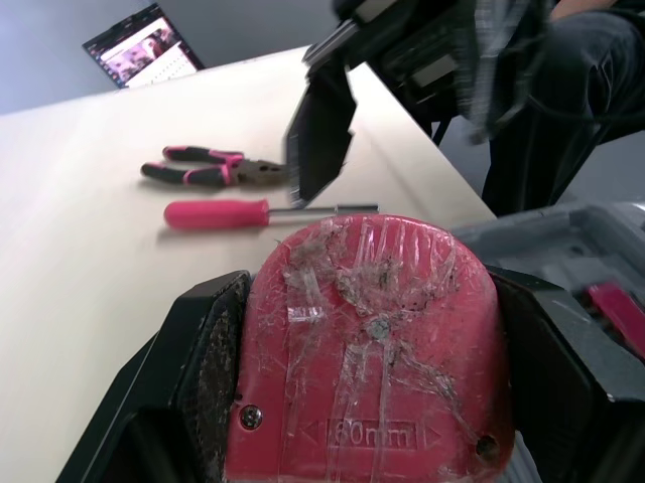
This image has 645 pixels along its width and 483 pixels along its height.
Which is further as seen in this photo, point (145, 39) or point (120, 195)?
point (145, 39)

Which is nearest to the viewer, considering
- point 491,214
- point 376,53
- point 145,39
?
point 376,53

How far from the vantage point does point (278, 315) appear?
8.2 centimetres

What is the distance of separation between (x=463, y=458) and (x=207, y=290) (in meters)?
0.059

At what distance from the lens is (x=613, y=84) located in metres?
0.655

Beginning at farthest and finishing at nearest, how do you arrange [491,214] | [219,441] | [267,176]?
1. [267,176]
2. [491,214]
3. [219,441]

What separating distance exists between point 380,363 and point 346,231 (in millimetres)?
29

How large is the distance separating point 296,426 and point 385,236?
0.139ft

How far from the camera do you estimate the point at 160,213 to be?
0.343 metres

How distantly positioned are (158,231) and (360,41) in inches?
9.53

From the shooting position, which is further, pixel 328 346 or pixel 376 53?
pixel 376 53

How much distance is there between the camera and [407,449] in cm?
7.2

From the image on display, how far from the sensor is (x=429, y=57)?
14.4 cm

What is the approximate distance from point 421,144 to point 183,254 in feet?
0.721

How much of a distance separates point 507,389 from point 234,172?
1.026 feet

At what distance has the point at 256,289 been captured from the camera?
8.5 centimetres

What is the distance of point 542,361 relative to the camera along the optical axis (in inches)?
2.67

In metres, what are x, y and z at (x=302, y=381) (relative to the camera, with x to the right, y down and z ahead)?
(-0.004, 0.027, 0.077)

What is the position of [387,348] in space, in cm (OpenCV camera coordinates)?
(1.2, 2.1, 7.8)

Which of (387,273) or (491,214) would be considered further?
(491,214)

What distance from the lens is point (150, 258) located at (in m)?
0.304

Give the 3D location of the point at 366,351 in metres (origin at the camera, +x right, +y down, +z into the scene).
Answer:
(0.008, 0.022, 0.078)

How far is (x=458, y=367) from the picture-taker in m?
0.077
